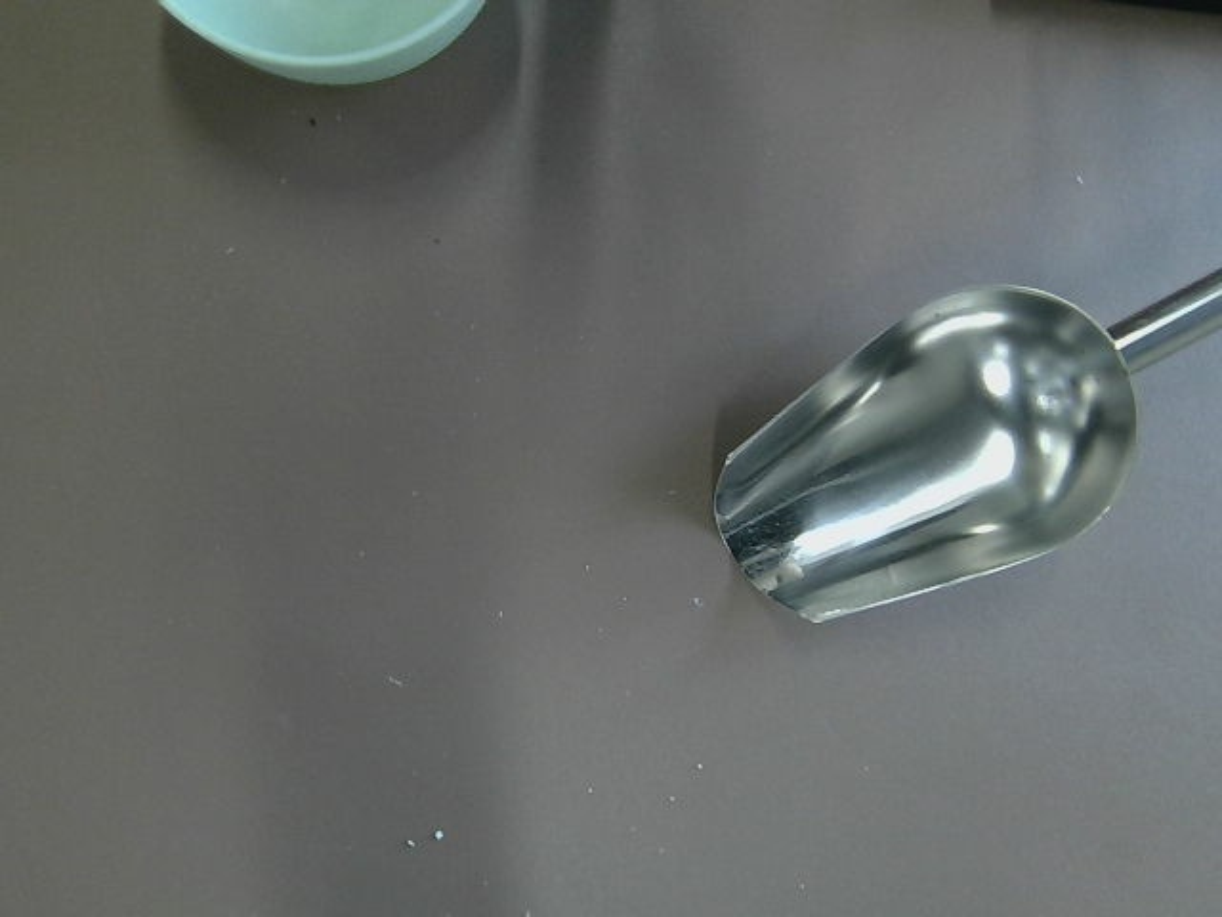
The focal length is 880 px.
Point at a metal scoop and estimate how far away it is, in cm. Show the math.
Position in the image: (934, 447)
Opposite edges: (936, 301), (1023, 560)
Span in pixels = √((1023 - 936)² + (560 - 301)²) = 273 px
Real span ≈ 10.0 cm
Distance from the camera = focal length × real span / span in pixels = 880 × 10.0 / 273 = 32.2 cm
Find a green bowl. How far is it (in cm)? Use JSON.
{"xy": [325, 29], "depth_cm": 32.8}
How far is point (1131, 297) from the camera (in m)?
0.349
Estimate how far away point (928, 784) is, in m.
0.343
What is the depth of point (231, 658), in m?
0.333
